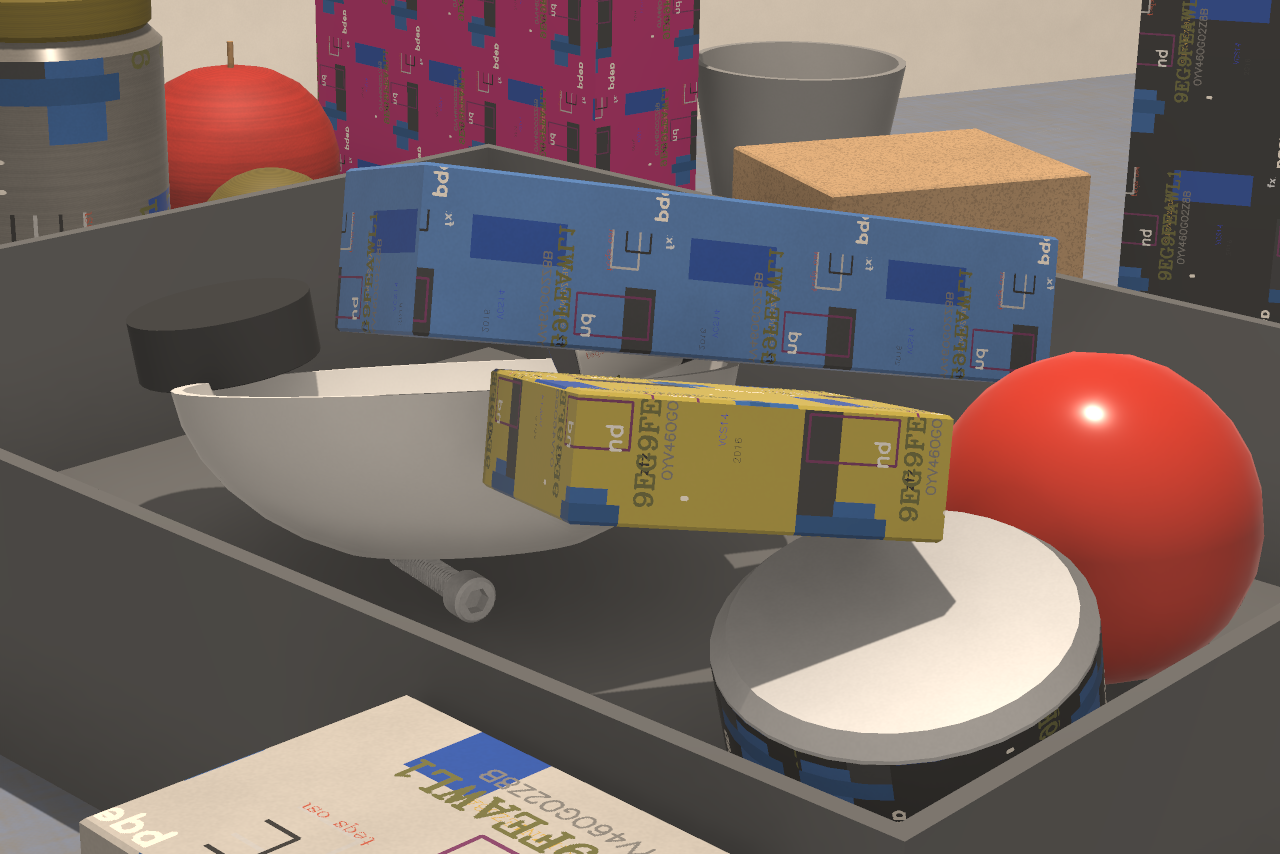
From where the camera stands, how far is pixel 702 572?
0.662 meters

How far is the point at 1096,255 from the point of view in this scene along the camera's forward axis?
3.283 ft

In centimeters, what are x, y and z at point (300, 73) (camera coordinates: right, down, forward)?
(-16.8, -17.5, 119.4)

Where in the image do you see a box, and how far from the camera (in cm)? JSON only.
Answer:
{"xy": [685, 275], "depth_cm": 57.9}

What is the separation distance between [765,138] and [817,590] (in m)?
0.456

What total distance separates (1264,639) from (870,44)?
94.7 centimetres

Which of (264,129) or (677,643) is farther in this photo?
(264,129)

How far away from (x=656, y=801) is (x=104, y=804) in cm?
17.3

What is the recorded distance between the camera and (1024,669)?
50.3 cm

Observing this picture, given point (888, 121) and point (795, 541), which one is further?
point (888, 121)

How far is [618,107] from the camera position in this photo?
93.2 centimetres

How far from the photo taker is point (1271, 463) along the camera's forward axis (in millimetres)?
652

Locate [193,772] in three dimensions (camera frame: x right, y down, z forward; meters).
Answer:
(-0.093, 0.072, 0.505)

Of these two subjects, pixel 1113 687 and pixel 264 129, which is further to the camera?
pixel 264 129

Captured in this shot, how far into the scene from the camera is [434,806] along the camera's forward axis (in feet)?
1.323

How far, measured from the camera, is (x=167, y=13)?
1.150 metres

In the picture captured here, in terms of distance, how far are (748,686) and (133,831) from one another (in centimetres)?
15.9

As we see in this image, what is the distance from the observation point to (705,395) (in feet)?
1.687

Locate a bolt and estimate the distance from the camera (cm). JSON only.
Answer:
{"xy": [453, 587], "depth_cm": 62.4}
